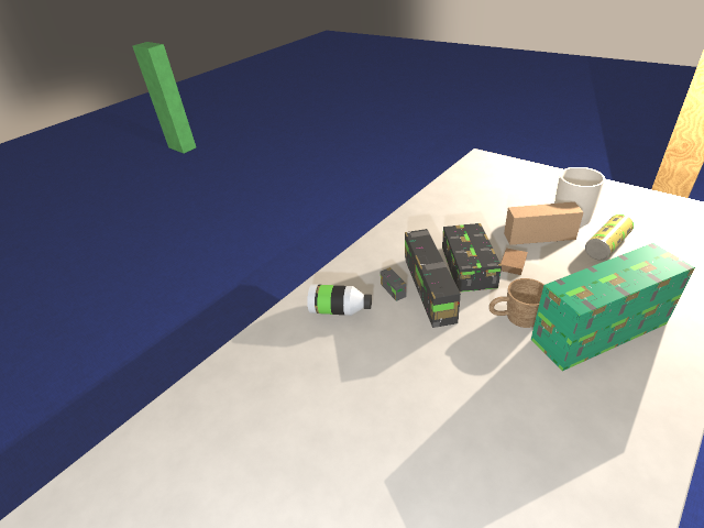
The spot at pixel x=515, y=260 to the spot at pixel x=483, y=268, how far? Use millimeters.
121
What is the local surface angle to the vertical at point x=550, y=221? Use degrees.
0
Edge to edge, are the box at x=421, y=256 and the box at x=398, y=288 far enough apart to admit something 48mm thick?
Nope
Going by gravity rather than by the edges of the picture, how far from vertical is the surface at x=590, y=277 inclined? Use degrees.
90
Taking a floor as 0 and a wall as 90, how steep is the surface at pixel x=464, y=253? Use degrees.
0
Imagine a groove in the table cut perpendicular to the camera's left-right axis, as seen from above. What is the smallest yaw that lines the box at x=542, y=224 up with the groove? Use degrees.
88
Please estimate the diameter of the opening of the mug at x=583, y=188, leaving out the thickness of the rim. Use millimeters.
90
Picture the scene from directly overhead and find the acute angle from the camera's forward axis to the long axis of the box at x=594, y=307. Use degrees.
71
